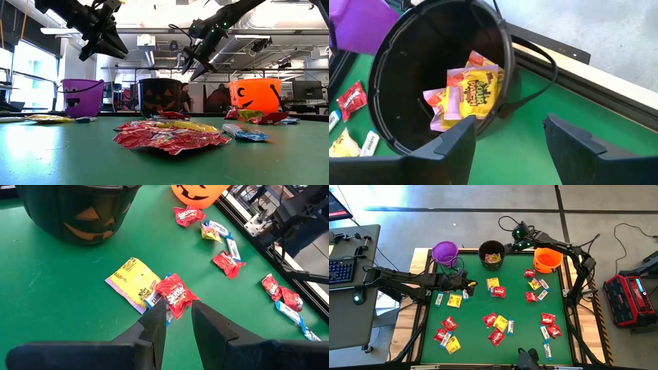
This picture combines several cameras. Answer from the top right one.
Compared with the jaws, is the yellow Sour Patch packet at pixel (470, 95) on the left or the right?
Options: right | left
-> left
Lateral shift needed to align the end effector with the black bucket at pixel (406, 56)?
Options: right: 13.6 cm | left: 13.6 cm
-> left: 13.6 cm
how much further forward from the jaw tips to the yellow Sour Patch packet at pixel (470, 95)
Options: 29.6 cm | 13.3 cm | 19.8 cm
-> 13.3 cm
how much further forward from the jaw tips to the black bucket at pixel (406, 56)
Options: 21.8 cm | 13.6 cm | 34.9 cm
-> 13.6 cm
